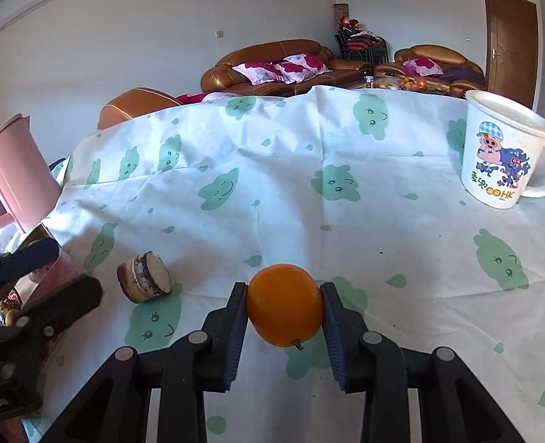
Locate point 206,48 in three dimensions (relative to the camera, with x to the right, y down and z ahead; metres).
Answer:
(-0.746, -1.903, 2.211)

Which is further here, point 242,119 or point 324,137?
point 242,119

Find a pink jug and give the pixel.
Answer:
(10, 173)

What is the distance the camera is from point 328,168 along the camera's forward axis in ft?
0.845

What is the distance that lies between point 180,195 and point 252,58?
108.72 inches

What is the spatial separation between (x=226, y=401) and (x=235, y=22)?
129.65 inches

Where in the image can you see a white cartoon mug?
[501,153]

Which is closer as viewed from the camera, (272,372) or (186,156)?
(272,372)

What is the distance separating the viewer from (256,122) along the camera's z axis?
0.302 metres

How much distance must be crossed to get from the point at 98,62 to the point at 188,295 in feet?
8.335

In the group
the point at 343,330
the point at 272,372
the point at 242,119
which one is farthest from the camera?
the point at 242,119

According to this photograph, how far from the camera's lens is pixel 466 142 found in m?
0.183

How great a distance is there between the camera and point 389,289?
141mm

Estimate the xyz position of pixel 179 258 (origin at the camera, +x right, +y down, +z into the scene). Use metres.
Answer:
(-0.077, 0.031, 0.197)

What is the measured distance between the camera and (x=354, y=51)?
9.989ft

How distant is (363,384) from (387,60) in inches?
174.97

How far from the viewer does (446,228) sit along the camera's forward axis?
0.169 metres

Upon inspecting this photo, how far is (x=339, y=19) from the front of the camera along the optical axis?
120.16 inches

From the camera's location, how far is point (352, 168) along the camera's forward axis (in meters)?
0.250
